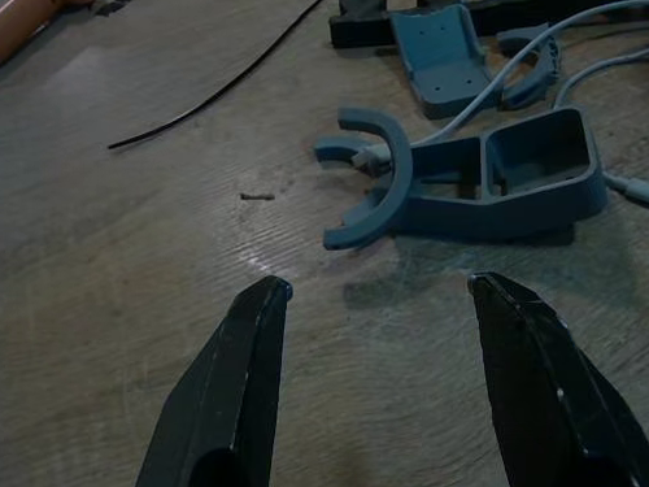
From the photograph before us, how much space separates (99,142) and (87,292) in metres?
0.108

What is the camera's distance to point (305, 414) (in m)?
0.185

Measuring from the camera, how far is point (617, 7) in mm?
282

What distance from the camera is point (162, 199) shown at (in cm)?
26.5

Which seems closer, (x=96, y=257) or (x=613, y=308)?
(x=613, y=308)

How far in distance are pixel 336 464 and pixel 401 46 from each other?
0.716 feet

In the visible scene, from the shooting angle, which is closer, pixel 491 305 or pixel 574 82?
pixel 491 305

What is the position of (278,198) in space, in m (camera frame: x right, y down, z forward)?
(-0.022, -0.022, 0.253)

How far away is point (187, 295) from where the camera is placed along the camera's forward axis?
0.740 feet

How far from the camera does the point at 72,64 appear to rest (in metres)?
0.367

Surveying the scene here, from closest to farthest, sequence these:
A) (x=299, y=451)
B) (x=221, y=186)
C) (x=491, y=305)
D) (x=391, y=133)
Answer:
(x=491, y=305)
(x=299, y=451)
(x=391, y=133)
(x=221, y=186)

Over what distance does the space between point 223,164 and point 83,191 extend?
0.075 m

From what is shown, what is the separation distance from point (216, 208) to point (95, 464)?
11.8 cm

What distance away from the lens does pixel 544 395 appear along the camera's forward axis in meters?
0.077

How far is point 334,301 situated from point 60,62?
0.949ft

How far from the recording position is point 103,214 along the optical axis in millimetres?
265

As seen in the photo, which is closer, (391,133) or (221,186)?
(391,133)

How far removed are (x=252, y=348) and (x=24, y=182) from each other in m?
0.265

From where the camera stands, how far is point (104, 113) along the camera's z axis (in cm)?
32.2

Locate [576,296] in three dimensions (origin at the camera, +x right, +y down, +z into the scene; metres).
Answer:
(0.095, 0.020, 0.196)

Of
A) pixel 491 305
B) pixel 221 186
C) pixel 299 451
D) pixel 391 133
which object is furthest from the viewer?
pixel 221 186

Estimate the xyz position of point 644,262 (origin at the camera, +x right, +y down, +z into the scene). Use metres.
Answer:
(0.124, 0.008, 0.199)

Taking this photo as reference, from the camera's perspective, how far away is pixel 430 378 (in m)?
0.186
